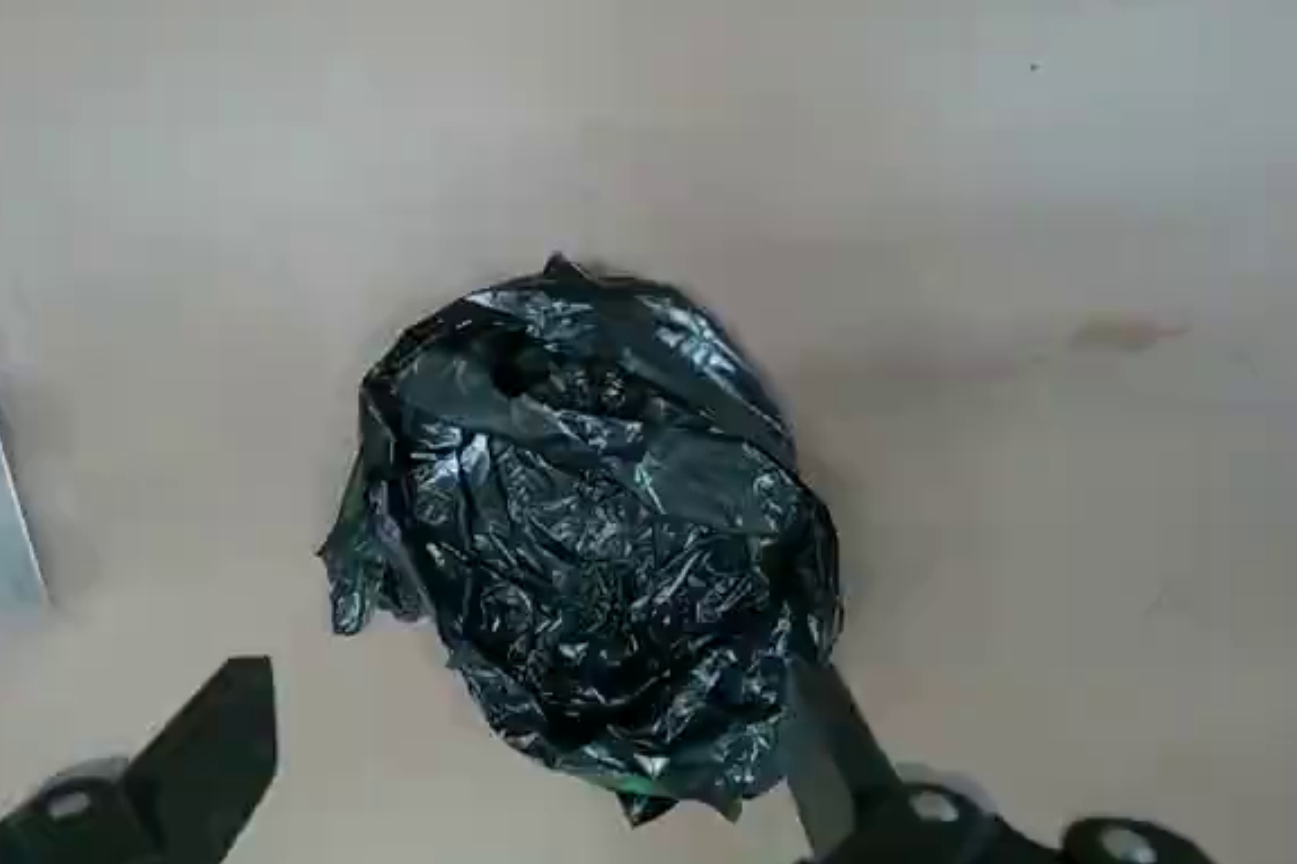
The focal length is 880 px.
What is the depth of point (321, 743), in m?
0.687
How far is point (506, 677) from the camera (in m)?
0.640
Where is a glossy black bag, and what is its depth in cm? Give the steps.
Location: (576, 492)
Edges: (483, 711), (729, 340)
Span in pixels = √((729 − 483)² + (711 − 340)²) = 445 px
Actual span ≈ 32.1 cm
Distance from the camera = focal length × actual span / span in pixels = 880 × 32.1 / 445 = 63.5 cm
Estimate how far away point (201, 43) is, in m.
0.571
